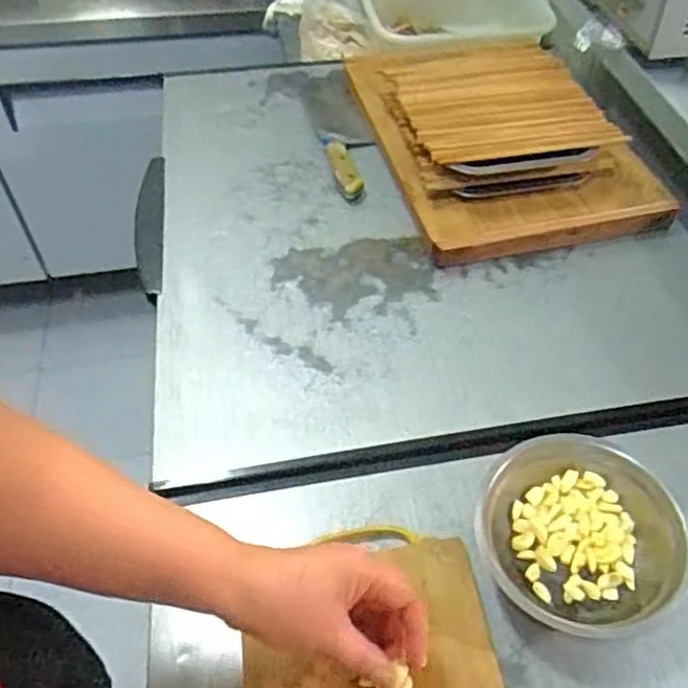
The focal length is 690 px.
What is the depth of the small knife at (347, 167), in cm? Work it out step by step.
Opposite edges: (329, 138), (357, 202)
True span across the line of sight ≈ 9.0 cm
Span in pixels = √((357 − 329)² + (202 − 138)²) = 70 px
Depth = focal length × true span ÷ span in pixels = 690 × 9.0 ÷ 70 = 88.7 cm
